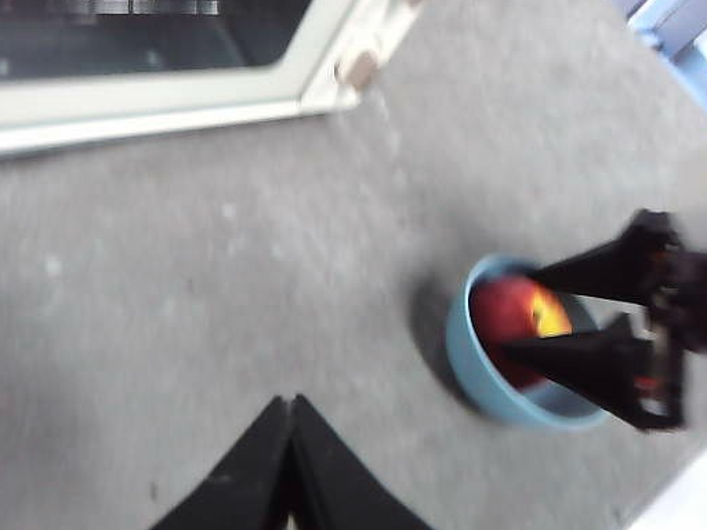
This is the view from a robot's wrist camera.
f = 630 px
- lateral gap from the gripper to the oven located at (116, 26) (cm): left by 9.3
- gripper approach offset of the oven located at (116, 26) (cm): 25.0
- the bowl located at (488, 392) lateral offset from the gripper axis (cm): right by 12.5
